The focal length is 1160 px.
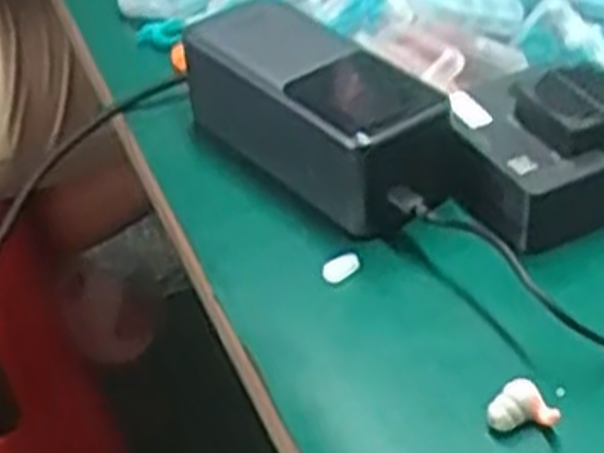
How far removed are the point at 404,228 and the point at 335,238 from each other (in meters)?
0.028

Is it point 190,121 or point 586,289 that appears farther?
point 190,121

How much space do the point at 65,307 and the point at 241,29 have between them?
2.407 feet

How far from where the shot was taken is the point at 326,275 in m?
0.450

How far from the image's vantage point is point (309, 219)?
0.477 meters

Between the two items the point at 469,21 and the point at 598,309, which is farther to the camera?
the point at 469,21

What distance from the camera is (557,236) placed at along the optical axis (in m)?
0.459

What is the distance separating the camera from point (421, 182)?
470 mm

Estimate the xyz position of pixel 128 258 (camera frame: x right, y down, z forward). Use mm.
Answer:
(-225, 42, 1506)

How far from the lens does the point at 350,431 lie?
0.389 metres

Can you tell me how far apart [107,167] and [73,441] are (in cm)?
31.6

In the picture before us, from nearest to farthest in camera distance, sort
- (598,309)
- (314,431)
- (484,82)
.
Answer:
(314,431), (598,309), (484,82)

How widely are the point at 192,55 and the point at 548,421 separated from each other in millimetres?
222

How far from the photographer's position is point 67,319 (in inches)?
46.17

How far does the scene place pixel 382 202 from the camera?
46.0cm

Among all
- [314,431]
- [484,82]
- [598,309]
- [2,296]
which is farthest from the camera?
[2,296]

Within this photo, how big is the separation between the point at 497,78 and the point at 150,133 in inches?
6.37

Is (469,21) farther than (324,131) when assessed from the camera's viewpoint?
Yes

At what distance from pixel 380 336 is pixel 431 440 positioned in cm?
5.1

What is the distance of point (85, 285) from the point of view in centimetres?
118.5

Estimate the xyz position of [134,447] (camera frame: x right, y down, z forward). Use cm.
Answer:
(-17.0, 22.4, 117.2)

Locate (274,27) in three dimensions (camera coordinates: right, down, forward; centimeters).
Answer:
(-1.2, -8.5, 50.0)

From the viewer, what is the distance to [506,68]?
0.499m
